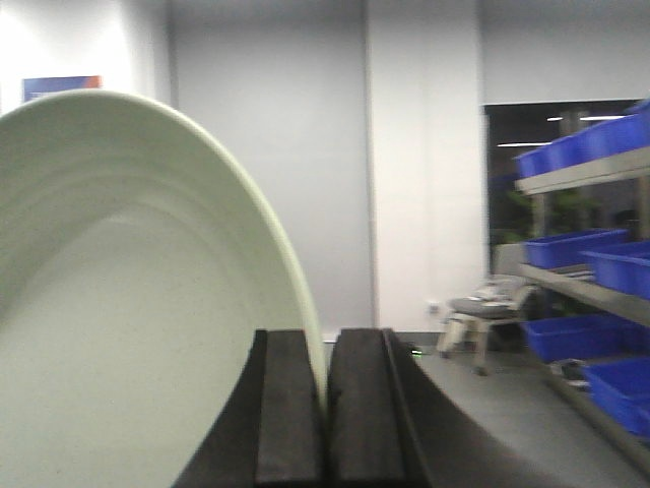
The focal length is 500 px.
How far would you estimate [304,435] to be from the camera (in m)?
0.077

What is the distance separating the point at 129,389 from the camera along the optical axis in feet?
0.563

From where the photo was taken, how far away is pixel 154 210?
17.3 cm

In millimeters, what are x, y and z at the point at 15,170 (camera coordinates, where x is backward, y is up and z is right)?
(-177, 20, -108)

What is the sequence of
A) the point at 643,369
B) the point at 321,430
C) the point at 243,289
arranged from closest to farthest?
1. the point at 321,430
2. the point at 243,289
3. the point at 643,369

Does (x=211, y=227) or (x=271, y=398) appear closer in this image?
(x=271, y=398)

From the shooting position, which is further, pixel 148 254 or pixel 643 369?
pixel 643 369

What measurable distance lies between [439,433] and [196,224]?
11.2cm

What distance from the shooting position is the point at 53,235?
18.5cm

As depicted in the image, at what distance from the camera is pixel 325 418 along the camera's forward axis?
8.6 centimetres

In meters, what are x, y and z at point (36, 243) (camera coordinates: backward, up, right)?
(-0.186, -0.006, -0.106)

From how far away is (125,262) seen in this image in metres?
0.179

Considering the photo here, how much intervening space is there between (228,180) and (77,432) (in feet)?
0.353

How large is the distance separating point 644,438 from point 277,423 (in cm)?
211.9

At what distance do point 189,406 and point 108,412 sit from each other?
3.1 cm

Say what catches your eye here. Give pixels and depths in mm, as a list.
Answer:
- green plate (122, 294): 178 mm

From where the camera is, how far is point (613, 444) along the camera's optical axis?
2.063 m

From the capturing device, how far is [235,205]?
0.145m
